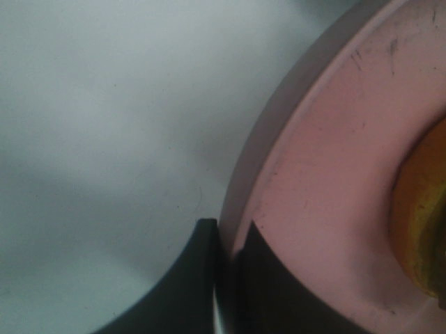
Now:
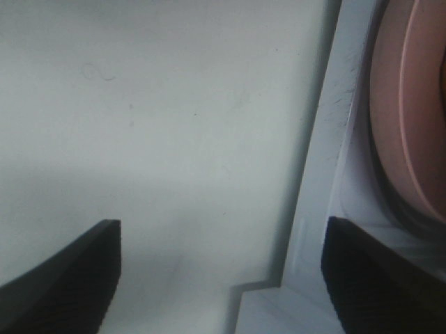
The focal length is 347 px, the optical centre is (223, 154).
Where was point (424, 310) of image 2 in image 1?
on the gripper
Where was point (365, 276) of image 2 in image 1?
on the gripper
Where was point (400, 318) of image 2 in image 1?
on the gripper
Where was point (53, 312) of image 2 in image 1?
on the gripper
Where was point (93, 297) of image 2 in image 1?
on the gripper
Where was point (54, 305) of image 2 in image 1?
on the gripper
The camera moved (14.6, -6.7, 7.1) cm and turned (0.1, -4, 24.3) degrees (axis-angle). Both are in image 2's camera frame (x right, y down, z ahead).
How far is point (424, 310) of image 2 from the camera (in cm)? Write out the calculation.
Same point in image 1: it moves with the camera, so can't triangulate
Estimated depth ≈ 6.8 cm
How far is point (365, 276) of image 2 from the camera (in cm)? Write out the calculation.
Same point in image 1: it moves with the camera, so can't triangulate
Estimated depth ≈ 9.3 cm
